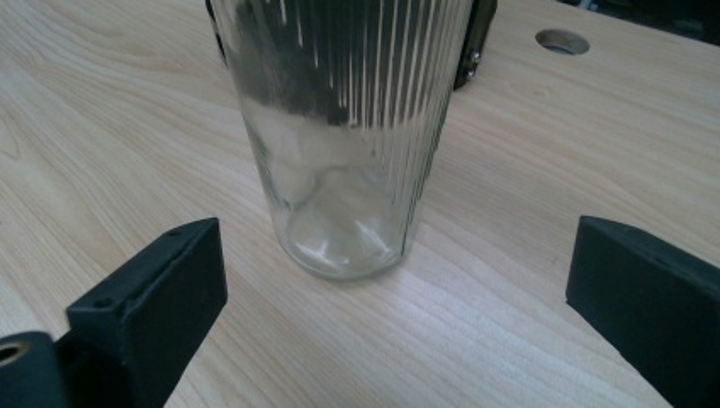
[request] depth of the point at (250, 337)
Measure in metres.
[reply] 0.174 metres
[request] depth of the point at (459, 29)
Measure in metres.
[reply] 0.116 metres
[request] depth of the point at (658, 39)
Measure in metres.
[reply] 0.361 metres
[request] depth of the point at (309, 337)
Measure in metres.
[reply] 0.174 metres
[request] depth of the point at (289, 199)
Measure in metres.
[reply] 0.157 metres
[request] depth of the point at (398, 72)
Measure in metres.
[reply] 0.112 metres
